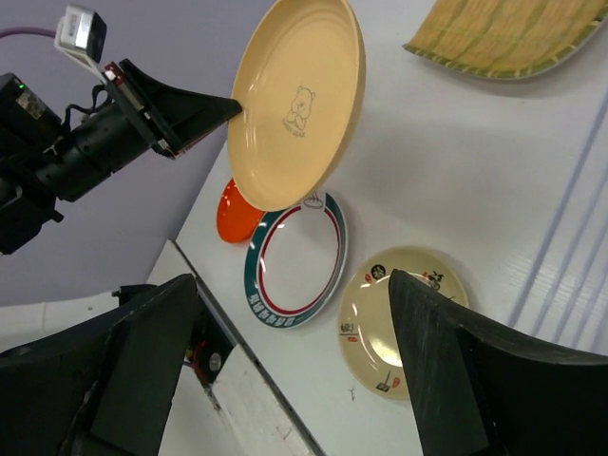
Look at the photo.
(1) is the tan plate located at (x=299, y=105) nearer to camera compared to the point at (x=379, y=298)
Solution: yes
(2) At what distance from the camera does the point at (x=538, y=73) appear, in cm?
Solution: 33.2 cm
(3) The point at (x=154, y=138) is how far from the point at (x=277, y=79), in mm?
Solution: 134 mm
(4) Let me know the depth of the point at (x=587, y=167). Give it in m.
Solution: 0.312 m
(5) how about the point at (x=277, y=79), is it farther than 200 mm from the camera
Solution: yes
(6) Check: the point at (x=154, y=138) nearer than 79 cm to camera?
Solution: yes
